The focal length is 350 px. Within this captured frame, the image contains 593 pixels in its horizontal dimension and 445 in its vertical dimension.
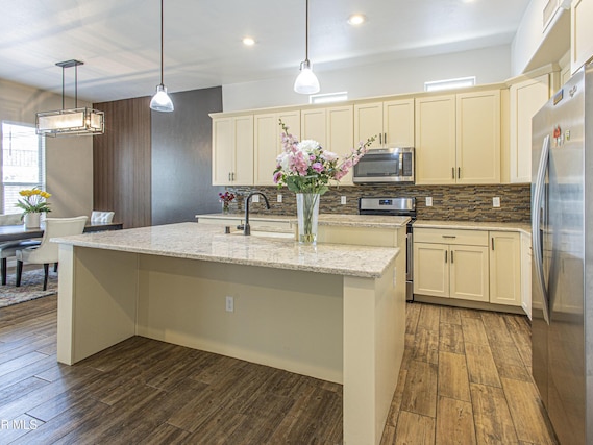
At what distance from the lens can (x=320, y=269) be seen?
1563 mm

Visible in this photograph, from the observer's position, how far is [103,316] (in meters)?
2.64

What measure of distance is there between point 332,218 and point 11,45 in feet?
14.2

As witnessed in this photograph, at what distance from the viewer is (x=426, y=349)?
107 inches

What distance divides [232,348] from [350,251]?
1.21 meters

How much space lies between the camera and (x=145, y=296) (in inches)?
113

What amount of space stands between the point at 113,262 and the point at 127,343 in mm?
664

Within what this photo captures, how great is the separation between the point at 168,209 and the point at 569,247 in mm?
5585

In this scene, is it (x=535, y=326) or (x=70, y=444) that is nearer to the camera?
(x=70, y=444)

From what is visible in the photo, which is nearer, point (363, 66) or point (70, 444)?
point (70, 444)

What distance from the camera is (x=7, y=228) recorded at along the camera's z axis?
4.18 m

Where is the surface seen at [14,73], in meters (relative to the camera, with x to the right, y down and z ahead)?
(-4.02, -2.12, 5.03)

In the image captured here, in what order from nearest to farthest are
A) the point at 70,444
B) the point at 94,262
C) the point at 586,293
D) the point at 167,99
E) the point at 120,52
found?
1. the point at 586,293
2. the point at 70,444
3. the point at 94,262
4. the point at 167,99
5. the point at 120,52

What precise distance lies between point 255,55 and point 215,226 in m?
2.41

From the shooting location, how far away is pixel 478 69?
4.08m

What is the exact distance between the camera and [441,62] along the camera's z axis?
423 centimetres

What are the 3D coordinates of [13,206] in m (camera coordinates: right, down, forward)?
(-4.44, -0.24, 5.54)

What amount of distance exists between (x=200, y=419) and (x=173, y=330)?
1.04 m

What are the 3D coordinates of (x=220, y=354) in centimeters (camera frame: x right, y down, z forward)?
(-55, 96, 256)

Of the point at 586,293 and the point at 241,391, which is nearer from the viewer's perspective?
the point at 586,293

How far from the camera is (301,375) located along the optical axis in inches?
89.9

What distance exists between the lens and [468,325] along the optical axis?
10.6 feet

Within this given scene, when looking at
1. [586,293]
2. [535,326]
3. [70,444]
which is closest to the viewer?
[586,293]
